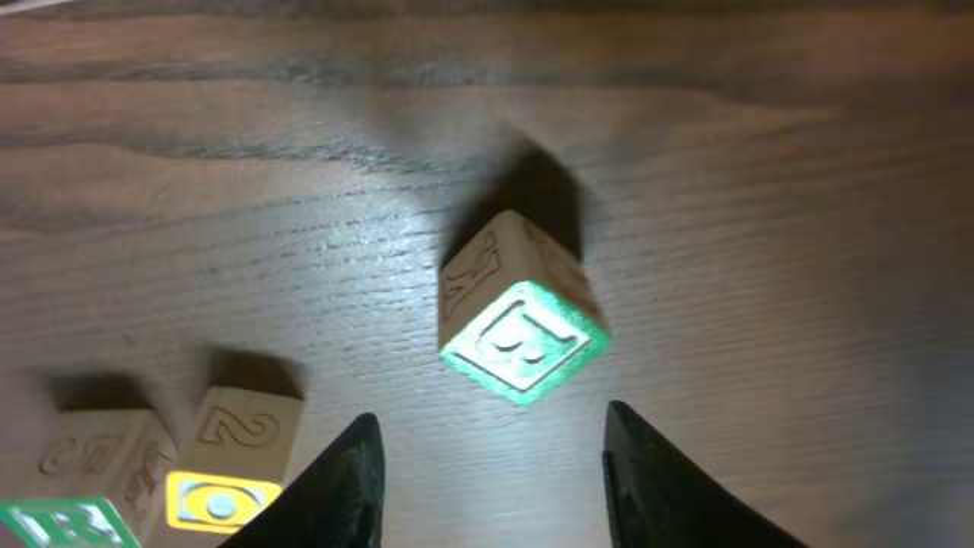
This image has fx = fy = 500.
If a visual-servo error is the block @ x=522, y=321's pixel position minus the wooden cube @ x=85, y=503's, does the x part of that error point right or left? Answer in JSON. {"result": "right"}
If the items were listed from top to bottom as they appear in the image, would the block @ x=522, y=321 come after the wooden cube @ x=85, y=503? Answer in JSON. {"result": "no"}
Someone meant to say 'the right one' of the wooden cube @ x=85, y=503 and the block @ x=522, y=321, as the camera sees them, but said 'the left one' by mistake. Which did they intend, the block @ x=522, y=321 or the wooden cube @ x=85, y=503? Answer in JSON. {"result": "the block"}
